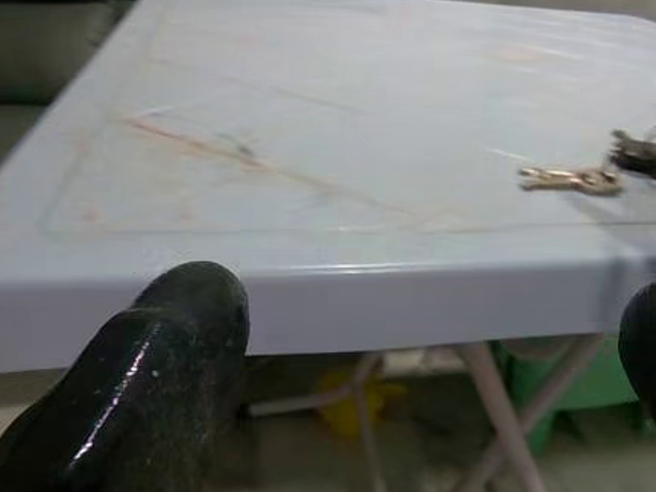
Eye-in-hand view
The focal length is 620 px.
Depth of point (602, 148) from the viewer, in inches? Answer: 15.1 in or so.
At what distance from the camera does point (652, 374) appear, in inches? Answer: Roughly 3.5 in.
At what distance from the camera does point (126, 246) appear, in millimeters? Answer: Somewhere near 260 mm.
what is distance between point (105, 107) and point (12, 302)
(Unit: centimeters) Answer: Roughly 19.5 cm.
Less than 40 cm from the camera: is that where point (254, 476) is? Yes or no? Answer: no
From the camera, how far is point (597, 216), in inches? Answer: Around 11.9 in.
